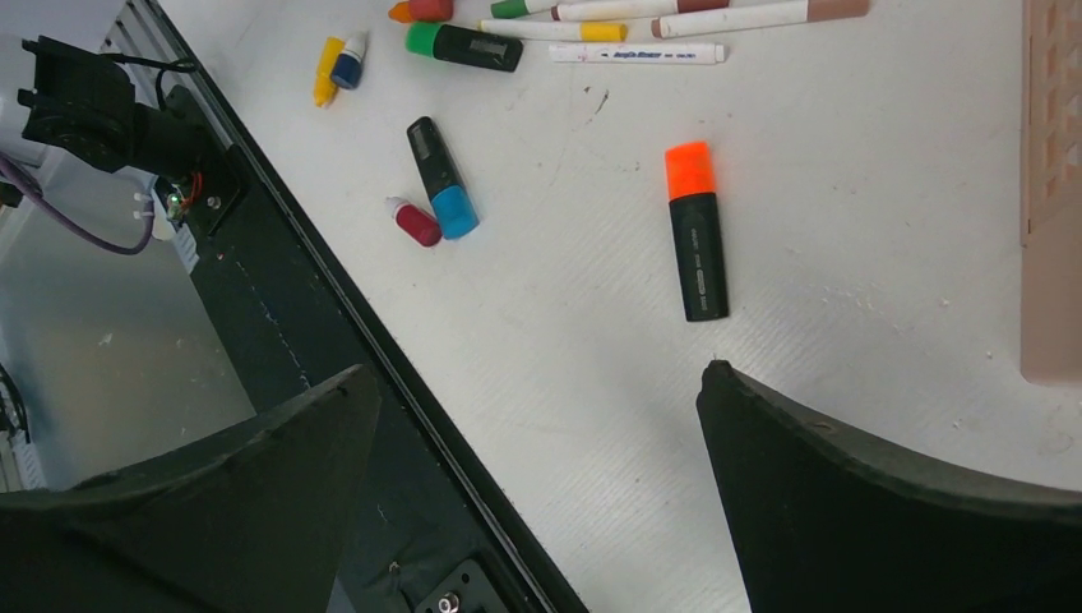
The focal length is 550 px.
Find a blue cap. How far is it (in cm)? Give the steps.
Position in the image: (452, 204)
Edge pixels: (444, 189), (464, 234)
Apparent size = sqrt((464 - 444)^2 + (234 - 189)^2) = 49 px
True size: about 3.6 cm
Distance = focal length * true size / apparent size = 550 * 3.6 / 49 = 40.4 cm
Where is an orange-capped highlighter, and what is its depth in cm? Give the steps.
Position in the image: (689, 166)
Edge pixels: (686, 144), (707, 319)
Apparent size = sqrt((707 - 686)^2 + (319 - 144)^2) = 176 px
True size: about 10.5 cm
Distance = focal length * true size / apparent size = 550 * 10.5 / 176 = 32.8 cm
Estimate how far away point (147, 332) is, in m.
0.591
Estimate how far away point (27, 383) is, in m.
0.697
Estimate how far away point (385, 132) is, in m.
0.463
